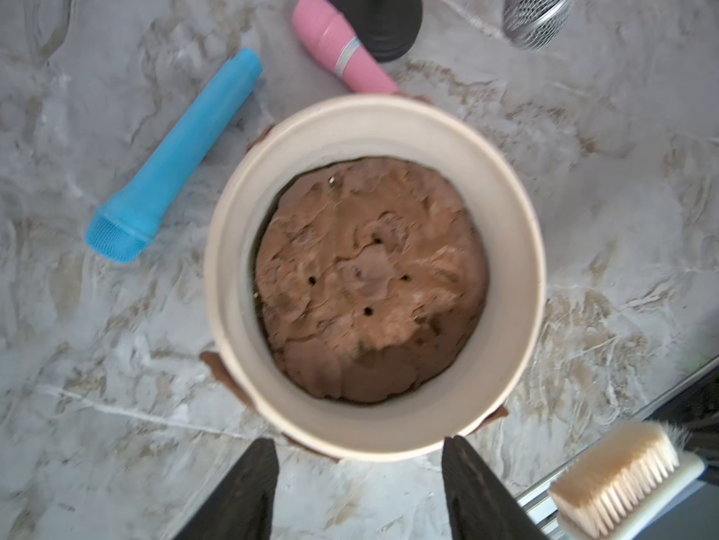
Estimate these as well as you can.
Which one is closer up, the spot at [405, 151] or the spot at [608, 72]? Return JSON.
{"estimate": "spot at [405, 151]"}

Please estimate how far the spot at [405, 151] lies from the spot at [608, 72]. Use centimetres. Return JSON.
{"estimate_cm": 38.7}

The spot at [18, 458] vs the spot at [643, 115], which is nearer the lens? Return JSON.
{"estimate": "spot at [18, 458]"}

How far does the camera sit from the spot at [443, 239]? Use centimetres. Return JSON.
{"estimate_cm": 23.2}

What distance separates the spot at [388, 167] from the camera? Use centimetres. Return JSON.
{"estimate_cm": 23.1}

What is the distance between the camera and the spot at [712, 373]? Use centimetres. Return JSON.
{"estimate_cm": 40.8}

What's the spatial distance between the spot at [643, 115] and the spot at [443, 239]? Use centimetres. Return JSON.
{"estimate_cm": 40.4}

